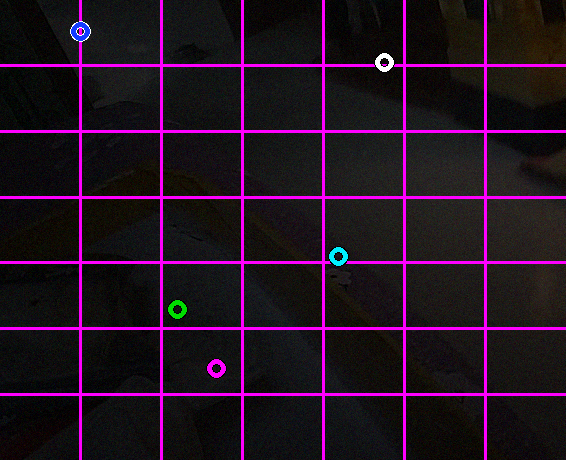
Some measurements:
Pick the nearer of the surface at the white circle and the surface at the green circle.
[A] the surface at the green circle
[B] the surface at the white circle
[A] the surface at the green circle
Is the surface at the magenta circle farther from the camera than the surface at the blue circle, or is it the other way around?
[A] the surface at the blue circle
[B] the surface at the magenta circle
[A] the surface at the blue circle
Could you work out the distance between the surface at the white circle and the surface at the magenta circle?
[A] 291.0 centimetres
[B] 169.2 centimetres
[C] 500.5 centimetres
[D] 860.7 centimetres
[A] 291.0 centimetres
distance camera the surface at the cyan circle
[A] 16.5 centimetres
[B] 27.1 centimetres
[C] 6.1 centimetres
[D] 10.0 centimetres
[B] 27.1 centimetres
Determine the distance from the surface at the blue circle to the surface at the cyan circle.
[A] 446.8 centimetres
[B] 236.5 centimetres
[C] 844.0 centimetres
[A] 446.8 centimetres
